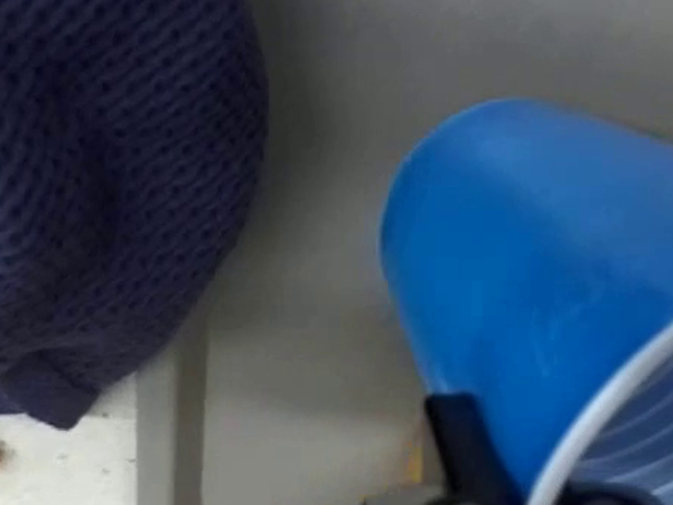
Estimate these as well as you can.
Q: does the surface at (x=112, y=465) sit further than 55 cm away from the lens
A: no
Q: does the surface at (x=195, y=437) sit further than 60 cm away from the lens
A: no
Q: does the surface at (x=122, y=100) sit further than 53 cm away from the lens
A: no
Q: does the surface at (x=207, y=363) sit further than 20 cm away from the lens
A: yes
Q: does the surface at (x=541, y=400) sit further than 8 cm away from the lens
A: yes
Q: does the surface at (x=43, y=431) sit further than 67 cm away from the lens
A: no
